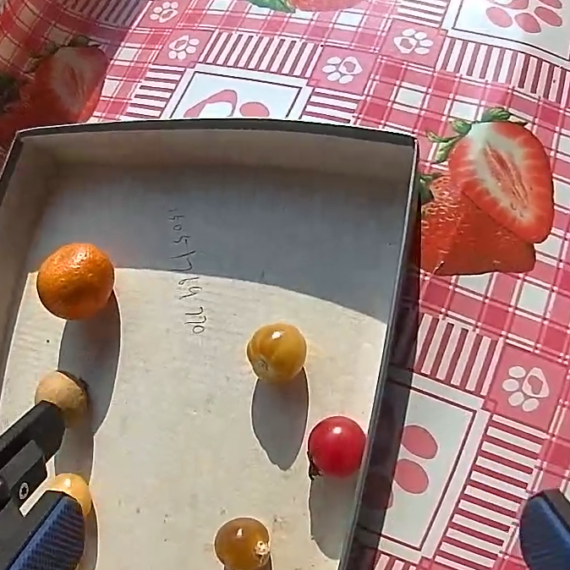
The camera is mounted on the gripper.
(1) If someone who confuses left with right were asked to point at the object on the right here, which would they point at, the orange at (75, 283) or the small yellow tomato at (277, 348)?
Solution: The orange.
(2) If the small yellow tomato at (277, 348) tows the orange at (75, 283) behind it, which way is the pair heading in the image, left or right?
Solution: Right.
